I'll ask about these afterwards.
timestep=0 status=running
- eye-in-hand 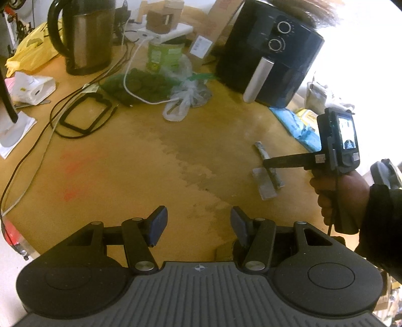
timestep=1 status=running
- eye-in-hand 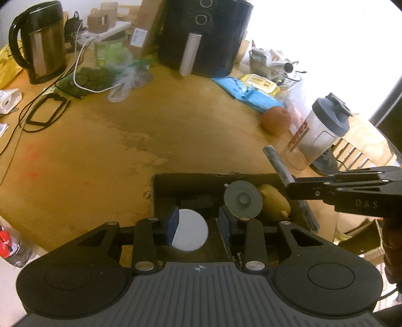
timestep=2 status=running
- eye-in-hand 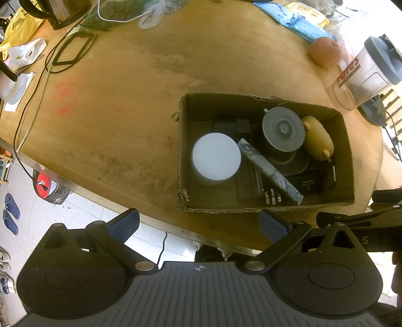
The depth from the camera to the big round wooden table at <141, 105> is 28 centimeters.
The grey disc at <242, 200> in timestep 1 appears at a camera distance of 25 centimeters.
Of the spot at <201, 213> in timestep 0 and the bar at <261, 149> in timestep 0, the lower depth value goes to the spot at <201, 213> in timestep 0.
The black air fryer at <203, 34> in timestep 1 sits 42 centimeters from the camera.
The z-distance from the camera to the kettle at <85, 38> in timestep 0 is 33 centimeters.
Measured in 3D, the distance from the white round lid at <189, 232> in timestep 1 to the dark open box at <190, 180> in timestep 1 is 7 centimeters.
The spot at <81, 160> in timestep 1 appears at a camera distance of 29 centimeters.
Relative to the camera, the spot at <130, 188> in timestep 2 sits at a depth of 25 centimeters.
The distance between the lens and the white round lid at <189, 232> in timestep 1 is 21 centimeters.
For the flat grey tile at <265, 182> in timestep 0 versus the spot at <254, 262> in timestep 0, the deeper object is the flat grey tile at <265, 182> in timestep 0.
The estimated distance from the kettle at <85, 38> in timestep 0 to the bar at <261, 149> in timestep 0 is 53 centimeters.
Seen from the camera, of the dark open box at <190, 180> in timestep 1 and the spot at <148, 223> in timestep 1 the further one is the dark open box at <190, 180> in timestep 1.
